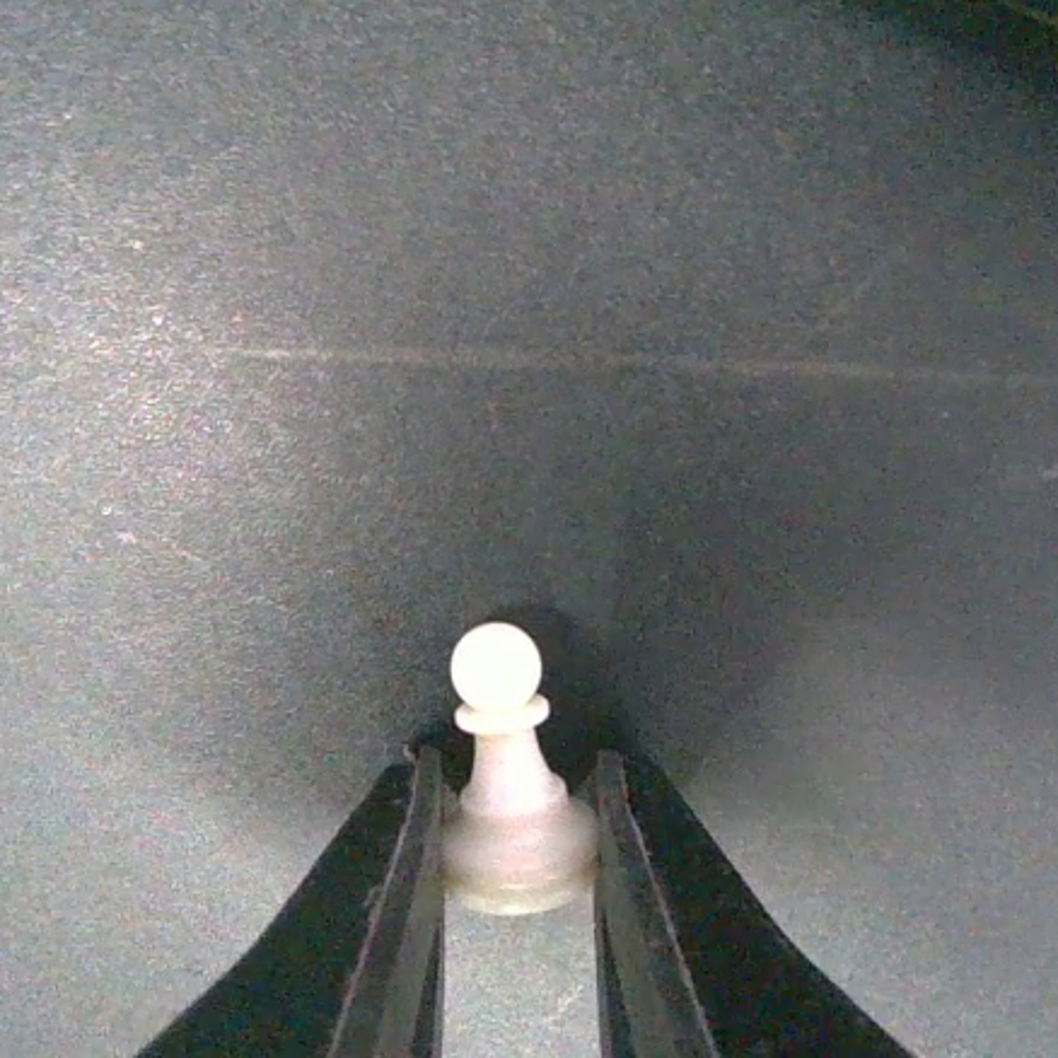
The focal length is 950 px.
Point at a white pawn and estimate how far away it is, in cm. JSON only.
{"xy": [518, 841], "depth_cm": 8.5}
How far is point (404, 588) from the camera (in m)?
0.087
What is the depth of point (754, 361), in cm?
7.8
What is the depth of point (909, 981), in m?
0.099
